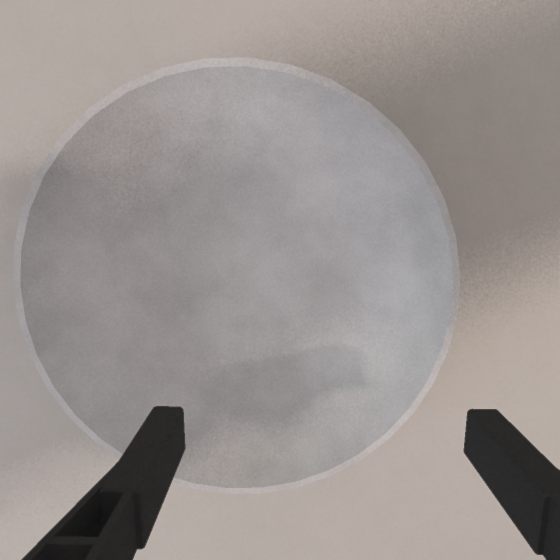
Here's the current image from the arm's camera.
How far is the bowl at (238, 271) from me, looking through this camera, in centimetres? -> 20.3
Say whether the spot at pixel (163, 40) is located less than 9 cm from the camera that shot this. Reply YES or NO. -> NO
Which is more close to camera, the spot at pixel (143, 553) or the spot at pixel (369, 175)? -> spot at pixel (369, 175)
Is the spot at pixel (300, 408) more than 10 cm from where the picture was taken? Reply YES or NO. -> YES
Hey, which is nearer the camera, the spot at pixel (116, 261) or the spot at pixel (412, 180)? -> spot at pixel (412, 180)
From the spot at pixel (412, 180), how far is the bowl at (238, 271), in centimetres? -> 9.0
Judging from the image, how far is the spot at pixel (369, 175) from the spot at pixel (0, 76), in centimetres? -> 17.4
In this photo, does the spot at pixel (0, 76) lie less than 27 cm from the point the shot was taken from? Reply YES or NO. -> YES
